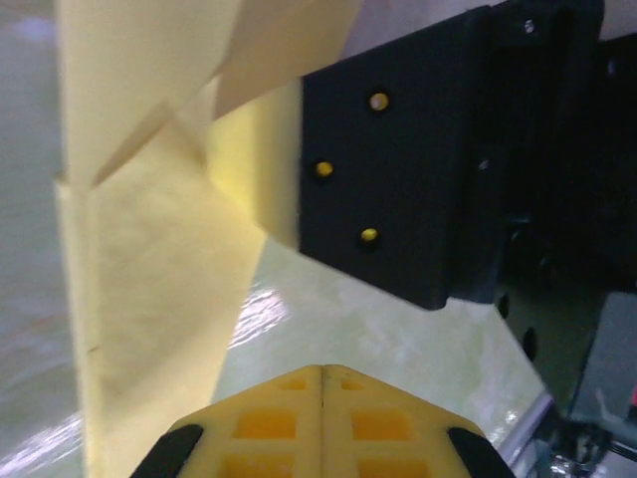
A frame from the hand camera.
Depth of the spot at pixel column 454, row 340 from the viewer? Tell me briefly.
Around 204 mm.

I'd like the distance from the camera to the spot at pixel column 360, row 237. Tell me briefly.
Estimated at 82 mm.

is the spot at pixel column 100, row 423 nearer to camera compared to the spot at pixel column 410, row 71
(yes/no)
No

